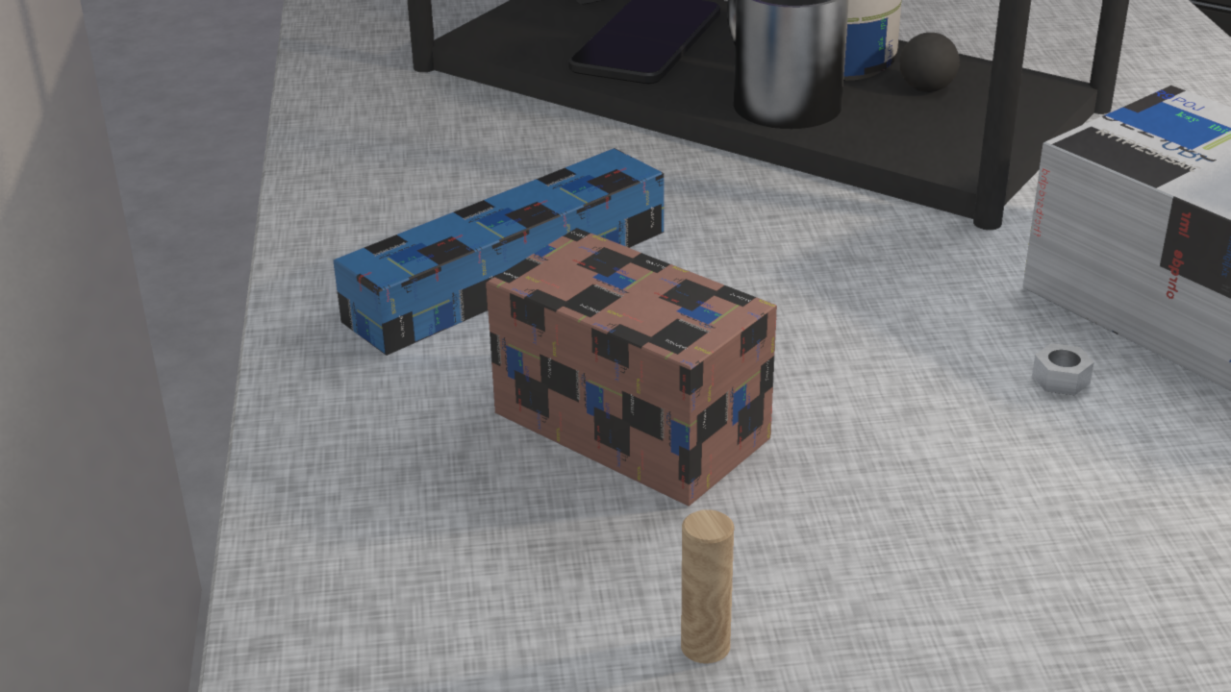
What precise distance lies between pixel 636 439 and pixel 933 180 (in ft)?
1.082

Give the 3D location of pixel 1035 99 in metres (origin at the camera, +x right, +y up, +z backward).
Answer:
(0.281, 0.165, -1.090)

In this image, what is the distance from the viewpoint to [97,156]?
61.63 inches

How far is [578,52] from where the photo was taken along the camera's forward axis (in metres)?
1.148

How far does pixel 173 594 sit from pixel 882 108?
104.5 cm

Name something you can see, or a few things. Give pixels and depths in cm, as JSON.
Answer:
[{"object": "box", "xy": [633, 362], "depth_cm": 74.1}]

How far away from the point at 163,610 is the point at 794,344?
1.043 metres

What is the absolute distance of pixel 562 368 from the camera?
2.547 ft

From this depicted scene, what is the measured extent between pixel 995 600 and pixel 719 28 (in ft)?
2.003

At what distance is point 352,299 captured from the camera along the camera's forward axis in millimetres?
879

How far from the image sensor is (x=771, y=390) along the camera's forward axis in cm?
78.8

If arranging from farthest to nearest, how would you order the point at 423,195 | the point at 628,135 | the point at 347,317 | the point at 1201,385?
the point at 628,135 > the point at 423,195 > the point at 347,317 > the point at 1201,385

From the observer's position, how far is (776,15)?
101.8 cm

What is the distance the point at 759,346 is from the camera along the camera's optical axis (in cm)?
76.3

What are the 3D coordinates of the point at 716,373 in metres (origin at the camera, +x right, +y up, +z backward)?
(0.046, -0.012, -0.739)

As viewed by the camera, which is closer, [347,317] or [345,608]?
[345,608]

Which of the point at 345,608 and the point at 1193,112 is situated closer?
the point at 345,608

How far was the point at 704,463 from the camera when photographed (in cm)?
75.9
